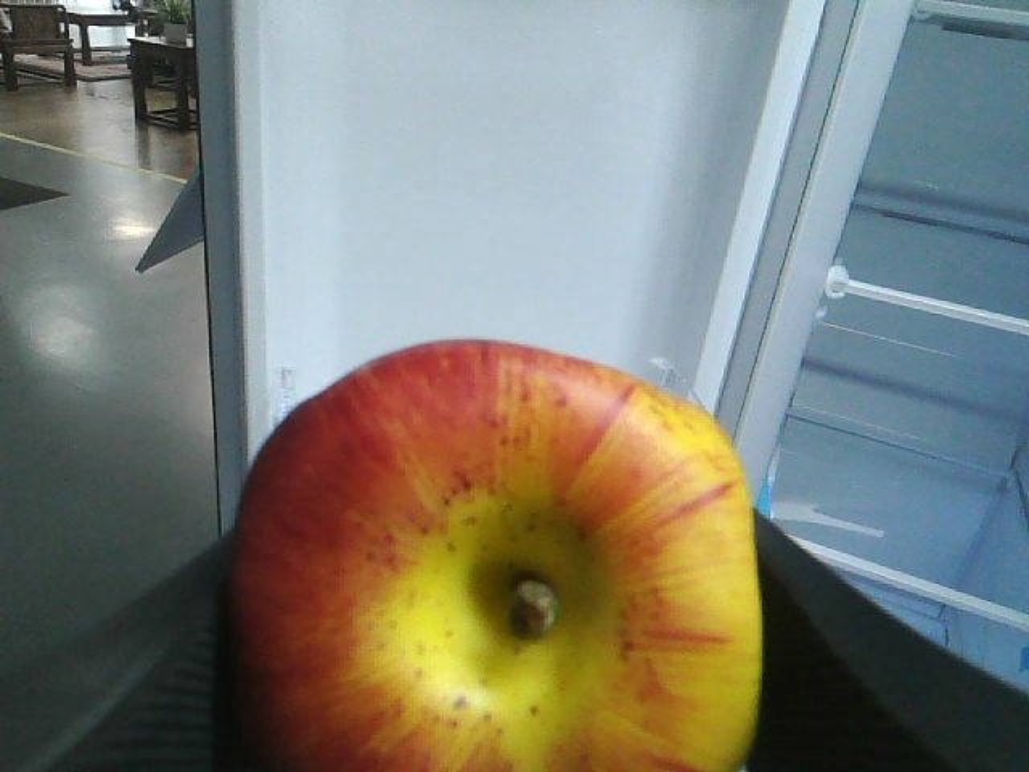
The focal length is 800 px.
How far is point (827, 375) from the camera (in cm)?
101.6
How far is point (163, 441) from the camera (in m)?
2.50
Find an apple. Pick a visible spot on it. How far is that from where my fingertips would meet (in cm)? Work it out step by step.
Where the fingertips would meet: pixel (515, 557), depth ≈ 12.0 cm
Apple: pixel (500, 563), depth ≈ 8.9 cm
Ahead = object depth - fingertip depth = 8.9 - 12.0 = -3.1 cm
Right of the fingertips ≈ -0.2 cm
Down from the fingertips ≈ -0.7 cm
Distance = √(ahead² + right² + down²) = √((-3.1)² + (-0.2)² + (-0.7)²) = 3.2 cm
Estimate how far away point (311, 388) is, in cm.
53.4
